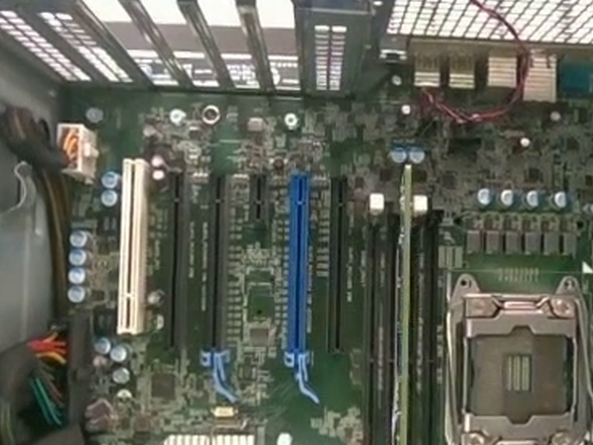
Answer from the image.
Of the spot at pixel [510, 137] and the spot at pixel [188, 12], the camera is farther from the spot at pixel [510, 137].
Comparing the spot at pixel [302, 204] and the spot at pixel [76, 16], the more distant object is the spot at pixel [302, 204].
The estimated depth of the spot at pixel [515, 407] from the camera is 315 millimeters.
